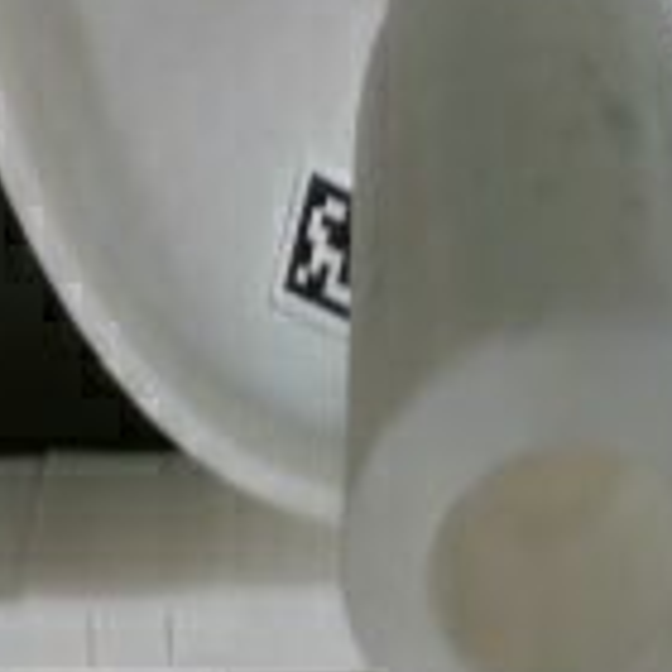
d(the surface at <448, 2>, the leg near <554, 343>) ... 32 mm
the leg near <554, 343> distance to camera ... 68 mm
farther item, the surface at <448, 2> vs the surface at <232, 391> ... the surface at <232, 391>
